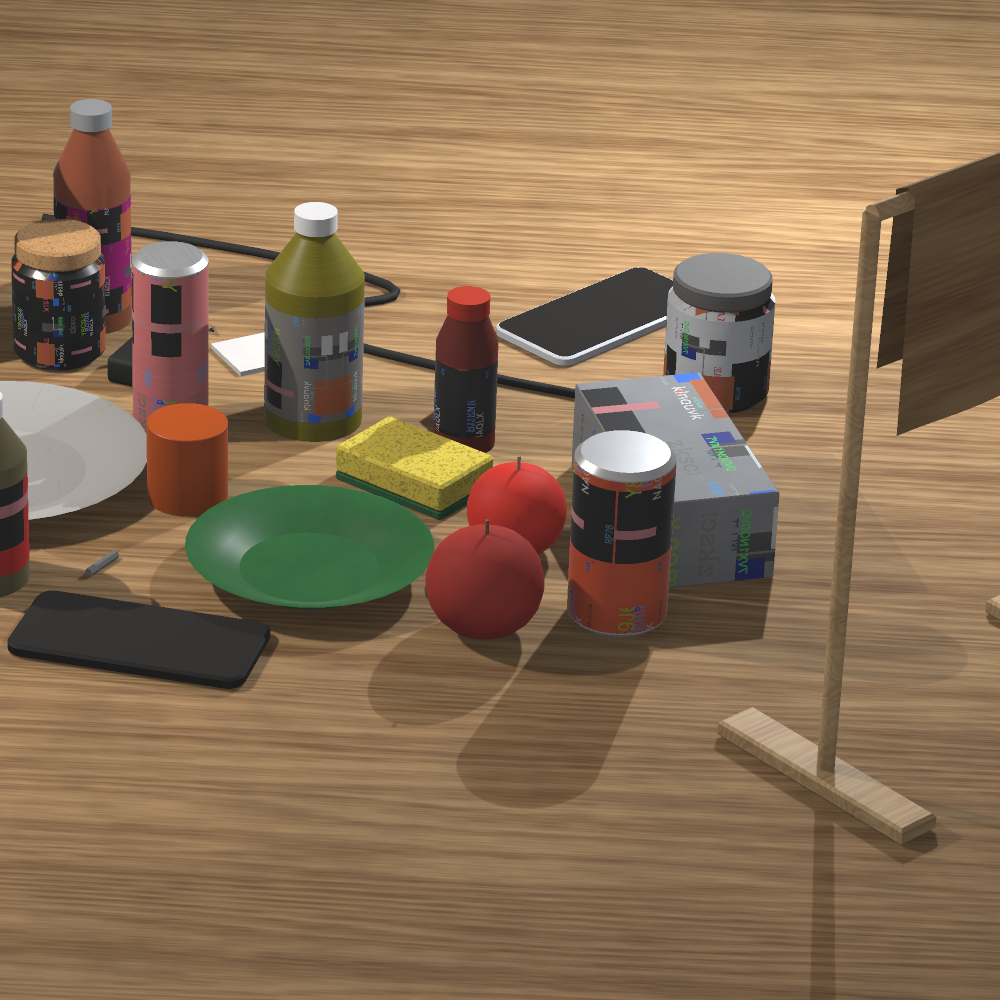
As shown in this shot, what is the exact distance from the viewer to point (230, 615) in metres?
2.76

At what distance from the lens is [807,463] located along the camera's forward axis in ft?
9.75

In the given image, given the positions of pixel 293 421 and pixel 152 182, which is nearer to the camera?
pixel 293 421

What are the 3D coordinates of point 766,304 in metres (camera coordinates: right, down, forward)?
(0.190, -0.139, 3.010)

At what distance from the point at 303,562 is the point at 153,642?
148mm

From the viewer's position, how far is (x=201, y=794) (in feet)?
8.43

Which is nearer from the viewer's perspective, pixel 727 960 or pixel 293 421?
pixel 727 960

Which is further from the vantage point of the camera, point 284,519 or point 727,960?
point 284,519

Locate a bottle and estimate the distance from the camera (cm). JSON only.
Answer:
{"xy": [466, 371], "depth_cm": 293.0}

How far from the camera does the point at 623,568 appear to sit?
272.2 cm

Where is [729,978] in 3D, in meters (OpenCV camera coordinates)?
(0.132, 0.274, 2.420)

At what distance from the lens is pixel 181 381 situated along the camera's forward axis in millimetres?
2943

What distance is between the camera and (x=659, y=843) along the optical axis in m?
2.54

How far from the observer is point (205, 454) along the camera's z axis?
2854 millimetres

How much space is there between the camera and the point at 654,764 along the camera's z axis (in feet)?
8.59

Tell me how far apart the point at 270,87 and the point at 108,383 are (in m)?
0.55

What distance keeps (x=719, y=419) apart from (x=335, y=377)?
0.28 meters

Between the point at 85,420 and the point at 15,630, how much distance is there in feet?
0.93

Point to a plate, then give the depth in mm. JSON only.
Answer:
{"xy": [309, 546], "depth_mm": 2835}
